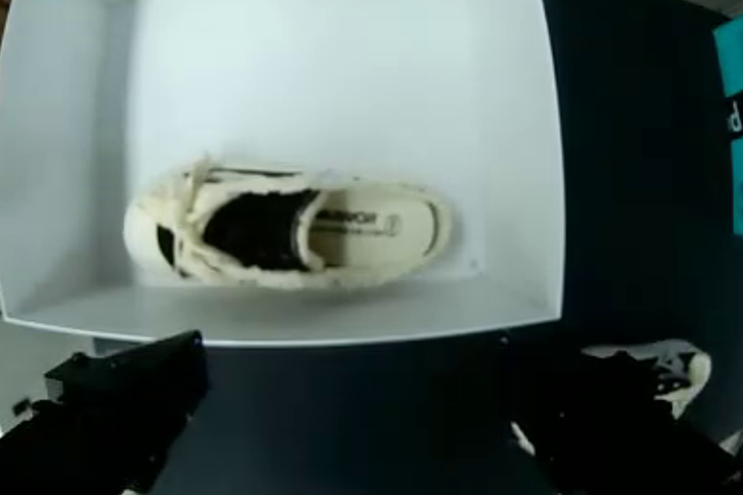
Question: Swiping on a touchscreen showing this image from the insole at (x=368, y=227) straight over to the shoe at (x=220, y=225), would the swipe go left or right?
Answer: left

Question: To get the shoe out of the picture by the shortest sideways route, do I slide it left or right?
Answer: left

